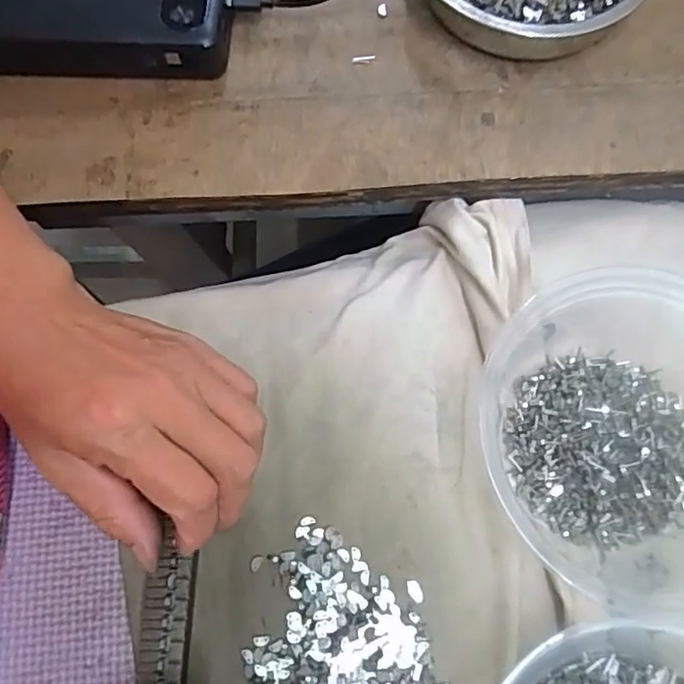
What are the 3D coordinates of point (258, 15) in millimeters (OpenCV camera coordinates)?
(-43, -170, 309)

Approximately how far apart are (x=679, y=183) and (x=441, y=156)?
0.397 ft

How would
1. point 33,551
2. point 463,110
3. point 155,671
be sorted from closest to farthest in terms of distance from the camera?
1. point 155,671
2. point 33,551
3. point 463,110

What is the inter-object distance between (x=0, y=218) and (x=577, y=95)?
27.9 cm

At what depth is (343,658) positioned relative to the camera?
0.242 meters

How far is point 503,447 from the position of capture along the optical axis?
271mm

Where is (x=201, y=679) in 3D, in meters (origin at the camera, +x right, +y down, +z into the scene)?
(-0.057, 0.138, 0.243)

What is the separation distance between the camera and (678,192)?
315mm

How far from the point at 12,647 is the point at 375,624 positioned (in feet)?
0.505

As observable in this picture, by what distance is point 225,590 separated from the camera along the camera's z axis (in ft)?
0.830

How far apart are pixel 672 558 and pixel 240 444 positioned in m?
0.196

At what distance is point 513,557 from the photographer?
258 mm

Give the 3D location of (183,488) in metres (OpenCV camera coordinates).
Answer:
(-0.056, 0.053, 0.213)

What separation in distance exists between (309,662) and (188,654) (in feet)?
0.165

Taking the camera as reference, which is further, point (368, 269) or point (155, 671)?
point (368, 269)

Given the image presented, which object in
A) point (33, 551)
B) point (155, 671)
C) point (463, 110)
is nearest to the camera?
point (155, 671)

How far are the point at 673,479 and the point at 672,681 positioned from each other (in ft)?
0.271

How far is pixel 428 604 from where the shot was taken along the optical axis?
0.816 feet

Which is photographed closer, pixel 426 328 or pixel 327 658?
pixel 327 658

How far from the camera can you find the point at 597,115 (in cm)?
29.1

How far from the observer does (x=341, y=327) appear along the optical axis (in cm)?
28.9

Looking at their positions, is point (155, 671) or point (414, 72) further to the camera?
point (414, 72)

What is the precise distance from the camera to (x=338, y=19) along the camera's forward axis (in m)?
0.312
